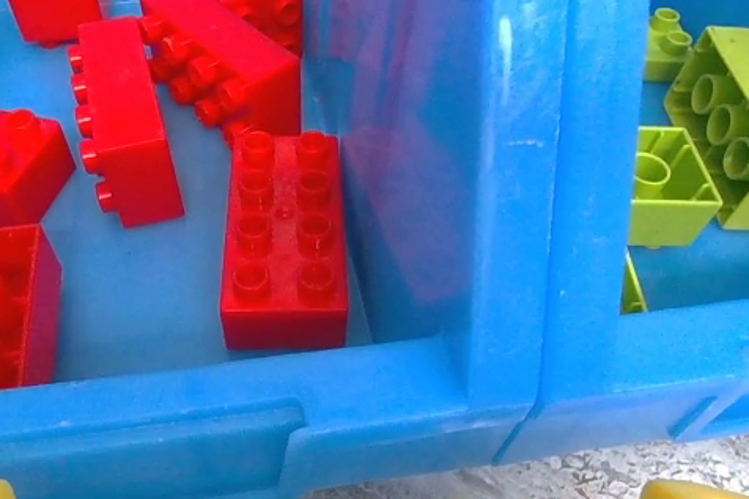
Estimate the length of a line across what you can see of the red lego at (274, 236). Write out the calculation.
Actual span: about 3.2 cm
Edge pixels: (225, 236), (345, 236)
Apparent span = 345 - 225 = 120 px
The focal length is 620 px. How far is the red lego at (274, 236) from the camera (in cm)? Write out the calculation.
Depth = focal length * actual span / apparent span = 620 * 3.2 / 120 = 16.5 cm
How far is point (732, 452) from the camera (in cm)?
15.5
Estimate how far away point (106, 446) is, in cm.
9.7
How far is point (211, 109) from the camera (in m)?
0.206
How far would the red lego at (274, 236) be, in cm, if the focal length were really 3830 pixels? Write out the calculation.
Depth = focal length * actual span / apparent span = 3830 * 3.2 / 120 = 102.1 cm
